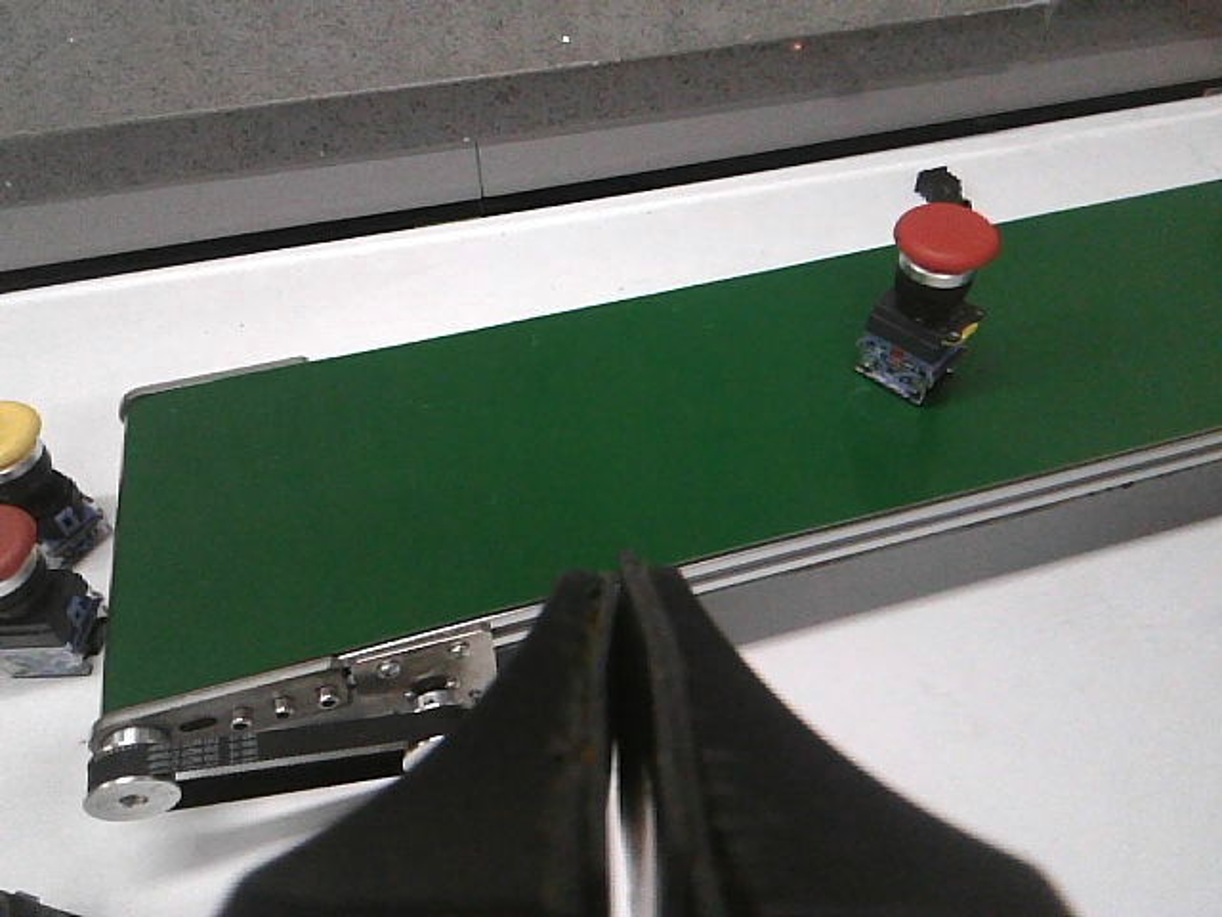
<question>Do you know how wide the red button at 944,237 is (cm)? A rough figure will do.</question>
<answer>Probably around 4 cm.</answer>
